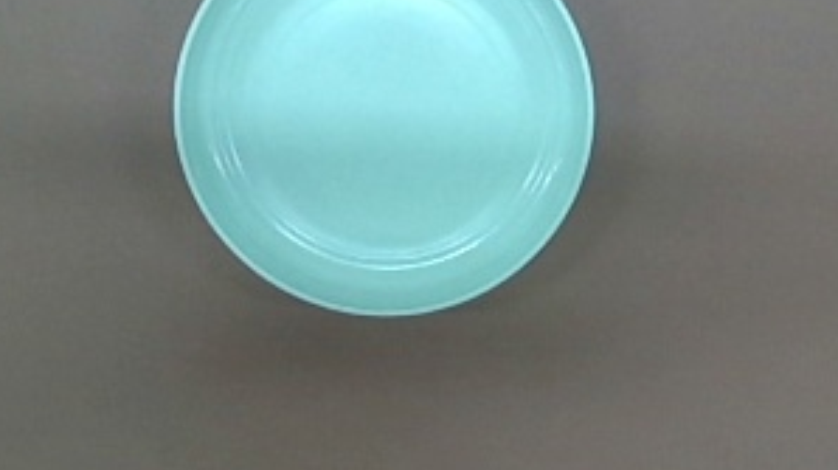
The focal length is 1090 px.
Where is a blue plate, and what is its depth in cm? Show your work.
Position in the image: (383, 88)
Edges: (175, 108), (591, 108)
Apparent size = 591 − 175 = 416 px
Actual size ≈ 19.6 cm
Distance from the camera = focal length × actual size ÷ apparent size = 1090 × 19.6 ÷ 416 = 51.4 cm
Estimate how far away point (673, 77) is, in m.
0.55
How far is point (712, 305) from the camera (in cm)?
57.8
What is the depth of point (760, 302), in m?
0.58
